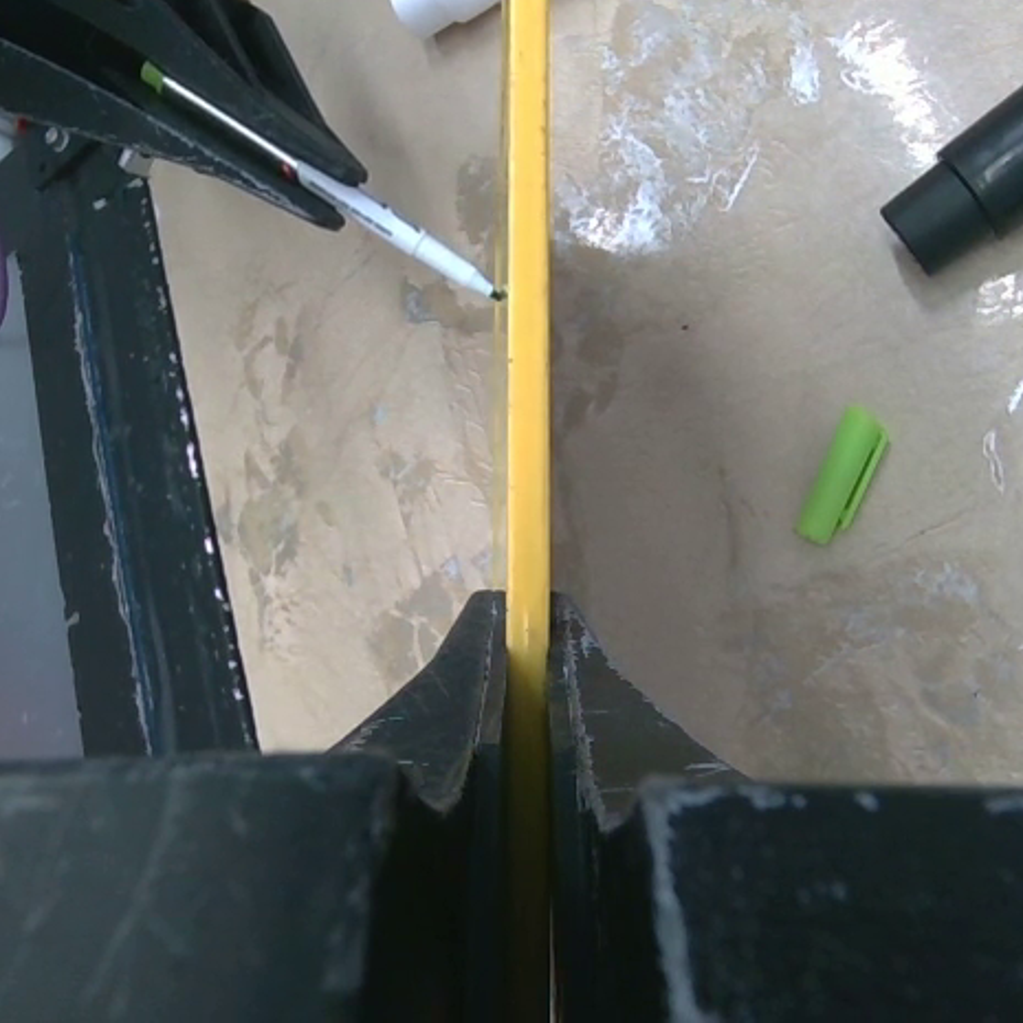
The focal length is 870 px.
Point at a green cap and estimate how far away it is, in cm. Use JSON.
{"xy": [859, 445], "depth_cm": 25.5}
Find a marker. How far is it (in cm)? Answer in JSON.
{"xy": [339, 196], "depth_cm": 27.6}
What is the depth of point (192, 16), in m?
0.270
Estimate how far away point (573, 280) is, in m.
0.321
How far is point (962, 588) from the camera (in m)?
0.245
